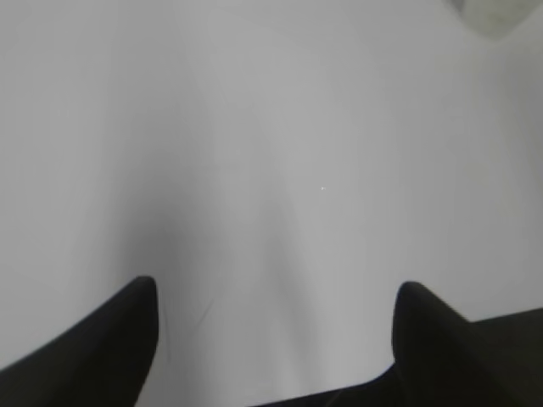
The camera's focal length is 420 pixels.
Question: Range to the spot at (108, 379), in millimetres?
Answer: Approximately 88 millimetres

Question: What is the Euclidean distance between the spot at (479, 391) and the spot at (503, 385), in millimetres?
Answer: Approximately 5 millimetres

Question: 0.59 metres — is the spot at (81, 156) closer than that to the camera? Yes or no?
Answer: Yes

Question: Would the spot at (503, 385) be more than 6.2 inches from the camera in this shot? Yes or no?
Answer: No

